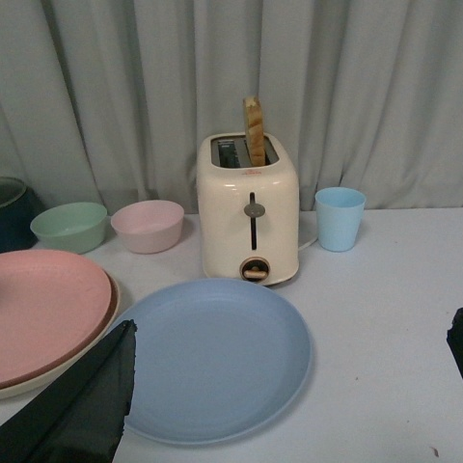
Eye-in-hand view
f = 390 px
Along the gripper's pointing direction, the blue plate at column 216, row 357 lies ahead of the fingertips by twenty-two centimetres.
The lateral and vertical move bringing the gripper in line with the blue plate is four centimetres left and twenty-six centimetres down.
